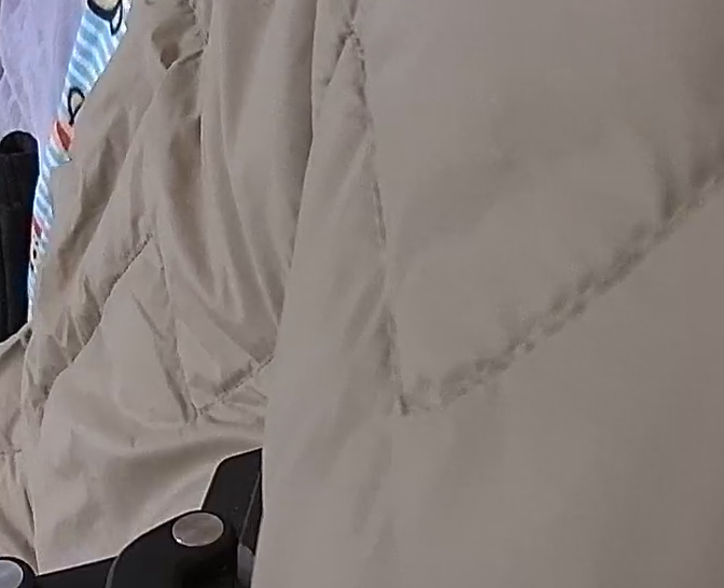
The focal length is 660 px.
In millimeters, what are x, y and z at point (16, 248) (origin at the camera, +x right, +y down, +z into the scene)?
(-368, -43, 637)

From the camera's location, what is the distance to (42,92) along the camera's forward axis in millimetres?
634

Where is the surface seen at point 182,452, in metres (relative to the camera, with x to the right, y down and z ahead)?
(-0.048, 0.043, 0.170)

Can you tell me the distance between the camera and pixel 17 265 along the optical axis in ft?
2.107

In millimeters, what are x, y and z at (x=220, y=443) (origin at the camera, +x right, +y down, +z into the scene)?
(-35, 37, 159)

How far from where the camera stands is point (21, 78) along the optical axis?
27.53 inches

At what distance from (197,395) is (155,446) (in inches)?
1.10

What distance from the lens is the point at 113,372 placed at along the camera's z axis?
20.2 cm

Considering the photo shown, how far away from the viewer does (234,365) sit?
153 mm

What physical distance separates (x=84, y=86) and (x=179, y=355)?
0.393 metres

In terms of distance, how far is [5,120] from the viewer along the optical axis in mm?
758

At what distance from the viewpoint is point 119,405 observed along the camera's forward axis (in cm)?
19.8

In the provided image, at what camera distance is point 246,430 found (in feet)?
0.497

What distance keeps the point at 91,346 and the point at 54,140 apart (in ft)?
1.225

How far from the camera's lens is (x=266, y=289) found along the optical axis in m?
0.140
